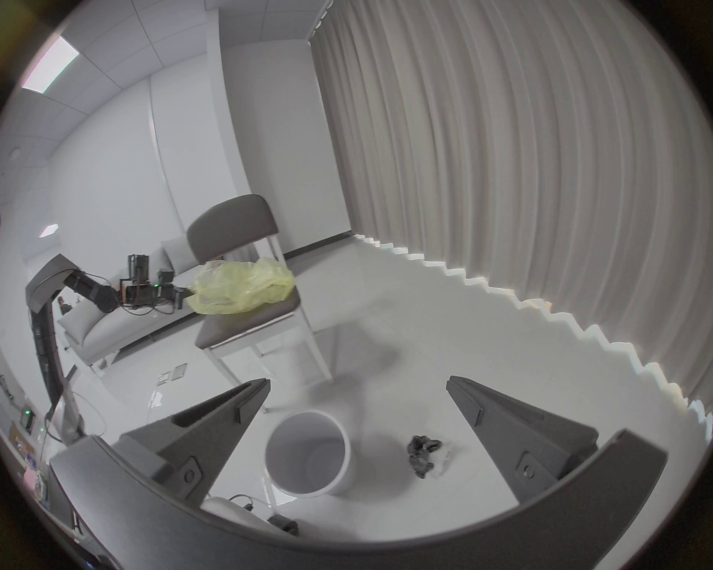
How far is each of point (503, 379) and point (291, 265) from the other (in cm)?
217.4

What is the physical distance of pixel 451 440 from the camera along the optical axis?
477 mm

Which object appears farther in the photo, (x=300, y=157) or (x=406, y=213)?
(x=300, y=157)

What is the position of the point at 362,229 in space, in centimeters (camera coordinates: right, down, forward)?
(8.4, -70.7, 234.3)

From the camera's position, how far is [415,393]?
661 millimetres

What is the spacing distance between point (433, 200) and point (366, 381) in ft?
4.075

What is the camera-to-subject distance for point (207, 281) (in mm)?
493

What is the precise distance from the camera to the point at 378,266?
1697 mm

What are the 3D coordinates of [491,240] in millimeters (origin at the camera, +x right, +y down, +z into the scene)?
(798, -269, 977)

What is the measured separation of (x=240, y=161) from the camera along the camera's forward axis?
1.227 metres

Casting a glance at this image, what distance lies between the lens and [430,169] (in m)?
1.153

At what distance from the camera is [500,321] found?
0.846m

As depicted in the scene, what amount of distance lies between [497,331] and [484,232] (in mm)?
596

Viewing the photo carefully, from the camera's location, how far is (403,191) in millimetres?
1442

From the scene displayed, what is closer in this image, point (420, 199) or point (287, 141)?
point (420, 199)

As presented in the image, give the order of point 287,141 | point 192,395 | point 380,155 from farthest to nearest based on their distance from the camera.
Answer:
point 287,141 → point 380,155 → point 192,395

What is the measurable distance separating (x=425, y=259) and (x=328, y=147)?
6.080 feet

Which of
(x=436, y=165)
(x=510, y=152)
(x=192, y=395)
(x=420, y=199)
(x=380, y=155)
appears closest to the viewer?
(x=510, y=152)

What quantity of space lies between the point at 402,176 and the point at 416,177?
4.52 inches

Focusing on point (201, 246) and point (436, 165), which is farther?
point (436, 165)

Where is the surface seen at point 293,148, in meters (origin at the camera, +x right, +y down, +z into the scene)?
(-0.744, -1.624, 1.917)

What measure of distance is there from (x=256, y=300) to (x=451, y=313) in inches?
37.31

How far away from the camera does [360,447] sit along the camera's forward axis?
0.526 metres
